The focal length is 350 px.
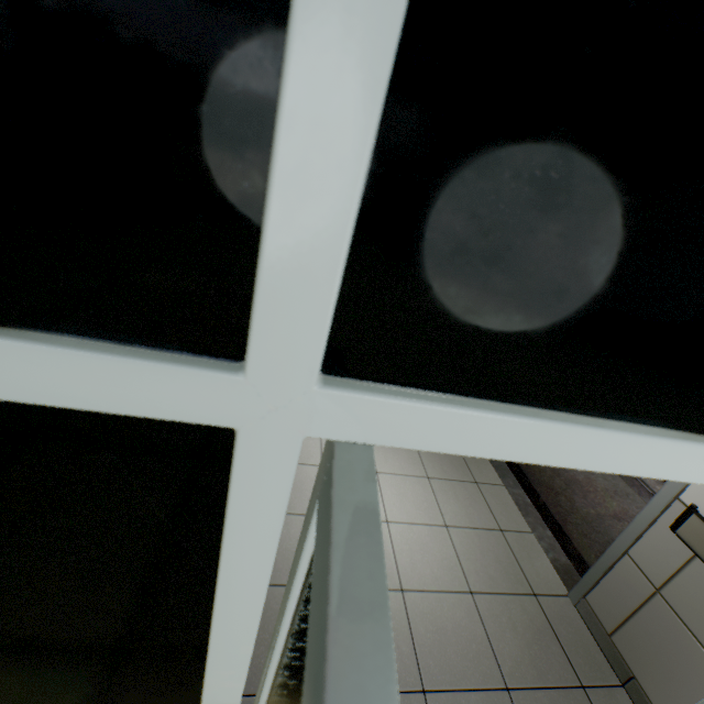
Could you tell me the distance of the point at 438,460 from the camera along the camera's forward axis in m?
3.52

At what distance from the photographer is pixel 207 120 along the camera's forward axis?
27cm

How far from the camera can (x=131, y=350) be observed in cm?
34

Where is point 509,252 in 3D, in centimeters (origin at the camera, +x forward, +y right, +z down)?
(35, 16, -10)

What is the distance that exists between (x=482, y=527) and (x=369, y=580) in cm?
310

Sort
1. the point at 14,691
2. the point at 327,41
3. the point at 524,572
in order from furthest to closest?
the point at 524,572 > the point at 14,691 > the point at 327,41

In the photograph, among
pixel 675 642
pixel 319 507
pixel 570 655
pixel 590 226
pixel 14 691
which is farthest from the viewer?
pixel 570 655

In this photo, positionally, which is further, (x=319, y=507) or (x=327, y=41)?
(x=319, y=507)

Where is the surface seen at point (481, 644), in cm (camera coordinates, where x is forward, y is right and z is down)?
(212, 78, 176)

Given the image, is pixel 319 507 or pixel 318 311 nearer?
pixel 318 311

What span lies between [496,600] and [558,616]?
17.1 inches

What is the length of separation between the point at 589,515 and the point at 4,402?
13.9 ft

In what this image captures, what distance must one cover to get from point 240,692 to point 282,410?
0.67m

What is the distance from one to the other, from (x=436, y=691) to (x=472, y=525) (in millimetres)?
1231

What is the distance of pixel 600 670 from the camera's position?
84.7 inches

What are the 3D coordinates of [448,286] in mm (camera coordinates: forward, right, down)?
(358, 98, -67)

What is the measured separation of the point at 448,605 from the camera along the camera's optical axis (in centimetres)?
227

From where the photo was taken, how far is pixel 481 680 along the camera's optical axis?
6.41 ft

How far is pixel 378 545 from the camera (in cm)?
31

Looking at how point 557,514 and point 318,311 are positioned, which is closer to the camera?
point 318,311

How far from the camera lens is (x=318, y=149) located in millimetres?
266

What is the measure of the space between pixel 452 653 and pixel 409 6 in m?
2.73

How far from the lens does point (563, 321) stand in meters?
0.39
